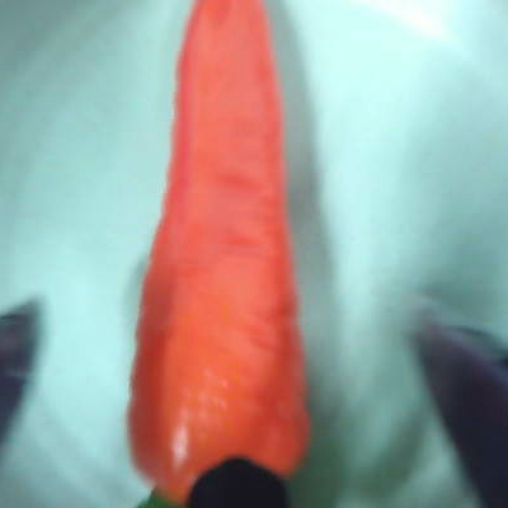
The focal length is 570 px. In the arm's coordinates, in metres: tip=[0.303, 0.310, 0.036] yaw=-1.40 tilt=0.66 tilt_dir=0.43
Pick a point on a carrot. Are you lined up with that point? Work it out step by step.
Carrot: pixel (219, 267)
Spot straight below the gripper: (227, 312)
Gap right in the picture ≈ 0.000 m
Gap up in the picture ≈ 0.008 m
Picture right, in the arm's axes = (cos(yaw), sin(yaw)) = (cos(-1.40), sin(-1.40)) = (0.170, -0.985)
Picture up, in the arm's axes = (-sin(yaw), cos(yaw)) = (0.985, 0.170)
Move = gap right × picture right + gap up × picture up = 0.000 × (0.170, -0.985) + 0.008 × (0.985, 0.170) = (0.008, 0.001) m
New position = tip + move = (0.303, 0.310) + (0.008, 0.001) = (0.311, 0.311) m
Length of the move = √(0.008² + 0.001²) = 0.008 m
Lined up (within 0.02 m)? 0.008 < 0.02, so yes
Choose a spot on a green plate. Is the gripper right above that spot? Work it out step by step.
Green plate: pixel (447, 153)
Spot straight below the gripper: (227, 312)
Gap right in the picture ≈ 0.055 m
Gap up in the picture ≈ 0.042 m
Picture right, in the arm's axes = (cos(yaw), sin(yaw)) = (cos(-1.40), sin(-1.40)) = (0.170, -0.985)
Picture up, in the arm's axes = (-sin(yaw), cos(yaw)) = (0.985, 0.170)
Move = gap right × picture right + gap up × picture up = 0.055 × (0.170, -0.985) + 0.042 × (0.985, 0.170) = (0.051, -0.047) m
New position = tip + move = (0.303, 0.310) + (0.051, -0.047) = (0.354, 0.263) m
Length of the move = √(0.051² + (-0.047)²) = 0.069 m
Lined up (within 0.02 m)? 0.069 ≥ 0.02, so no
